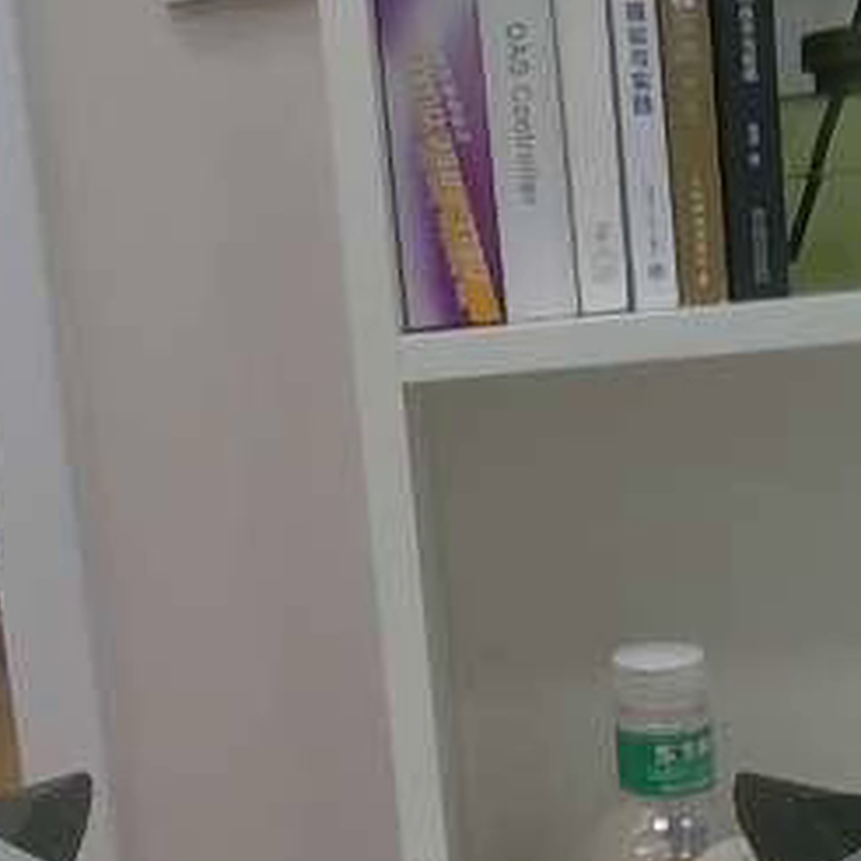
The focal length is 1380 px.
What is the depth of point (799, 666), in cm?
77.9
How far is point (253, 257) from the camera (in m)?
0.783
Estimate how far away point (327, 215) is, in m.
0.775
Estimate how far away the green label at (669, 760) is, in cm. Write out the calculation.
Physical size ~ 3.9 cm
Edge pixels: (617, 763), (712, 759)
Apparent size = sqrt((712 - 617)**2 + (763 - 759)**2) = 95 px
Depth = focal length * physical size / apparent size = 1380 * 3.9 / 95 = 56.7 cm
